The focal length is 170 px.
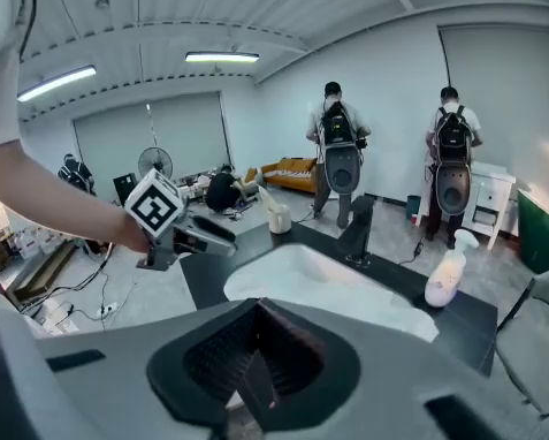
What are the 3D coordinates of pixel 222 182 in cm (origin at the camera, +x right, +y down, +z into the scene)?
(-91.4, -66.7, 294.8)

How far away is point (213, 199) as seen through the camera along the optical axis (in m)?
2.98

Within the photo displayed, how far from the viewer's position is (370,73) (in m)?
2.08

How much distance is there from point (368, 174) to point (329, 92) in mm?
1717

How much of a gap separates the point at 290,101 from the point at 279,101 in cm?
41.5

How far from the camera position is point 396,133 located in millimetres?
2208

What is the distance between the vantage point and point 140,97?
8.908 ft

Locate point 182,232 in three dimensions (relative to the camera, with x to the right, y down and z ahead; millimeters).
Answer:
(-148, 20, 257)

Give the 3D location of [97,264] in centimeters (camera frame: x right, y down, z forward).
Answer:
(-264.6, 70.6, 181.9)

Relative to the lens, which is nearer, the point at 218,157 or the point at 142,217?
the point at 142,217

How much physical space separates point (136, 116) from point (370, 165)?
5012 mm

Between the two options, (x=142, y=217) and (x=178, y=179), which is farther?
(x=178, y=179)

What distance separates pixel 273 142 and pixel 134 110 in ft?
11.92

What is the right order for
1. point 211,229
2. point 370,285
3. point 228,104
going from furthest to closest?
point 228,104 > point 370,285 > point 211,229

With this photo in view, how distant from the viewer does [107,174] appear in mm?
2884

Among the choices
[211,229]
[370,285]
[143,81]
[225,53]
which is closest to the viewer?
[211,229]

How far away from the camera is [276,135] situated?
4.34 metres

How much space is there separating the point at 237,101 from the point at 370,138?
3.44m

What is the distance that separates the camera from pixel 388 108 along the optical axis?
2144 mm

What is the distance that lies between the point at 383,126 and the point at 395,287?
288.6 cm

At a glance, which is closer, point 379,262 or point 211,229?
point 211,229

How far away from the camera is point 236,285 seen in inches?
18.55

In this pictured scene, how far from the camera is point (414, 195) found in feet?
7.56
